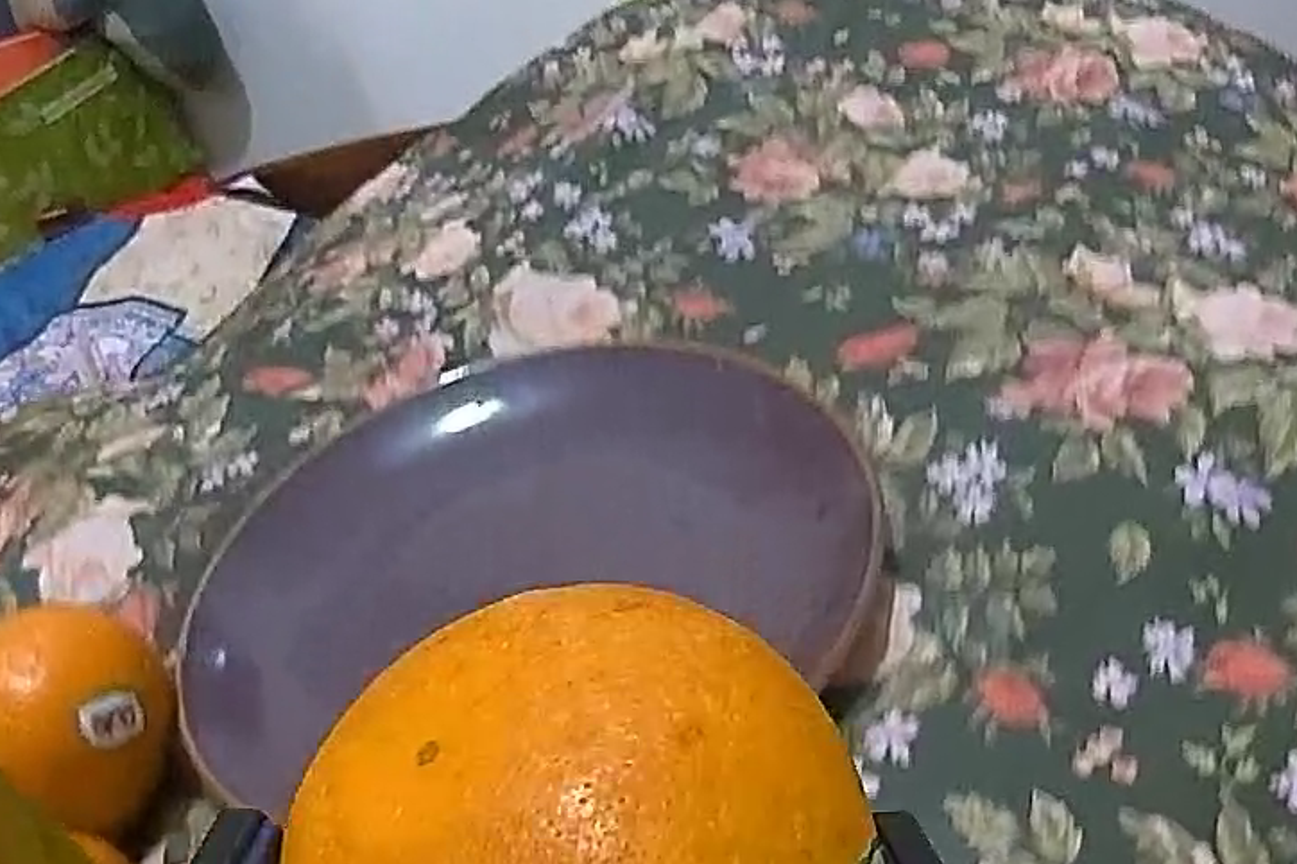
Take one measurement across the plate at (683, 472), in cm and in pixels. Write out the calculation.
Real size ~ 19.9 cm
Opposite edges: (182, 639), (870, 472)
Apparent size = sqrt((870 - 182)**2 + (639 - 472)**2) = 708 px
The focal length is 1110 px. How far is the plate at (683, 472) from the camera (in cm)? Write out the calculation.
Distance = focal length * real size / apparent size = 1110 * 19.9 / 708 = 31.2 cm
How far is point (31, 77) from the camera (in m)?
1.437
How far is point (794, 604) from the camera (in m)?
0.268
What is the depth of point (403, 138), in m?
1.009
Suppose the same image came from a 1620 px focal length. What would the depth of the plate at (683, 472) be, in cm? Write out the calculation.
Distance = focal length * real size / apparent size = 1620 * 19.9 / 708 = 45.5 cm
